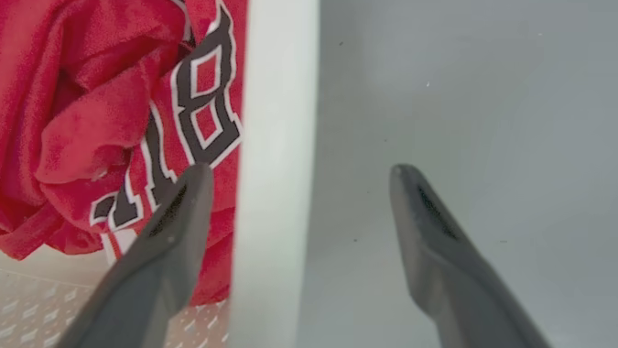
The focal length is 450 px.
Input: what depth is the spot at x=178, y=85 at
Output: Approx. 6.9 in
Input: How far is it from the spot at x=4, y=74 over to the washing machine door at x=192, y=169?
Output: Washing machine door not found
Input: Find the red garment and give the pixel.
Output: x=75, y=56
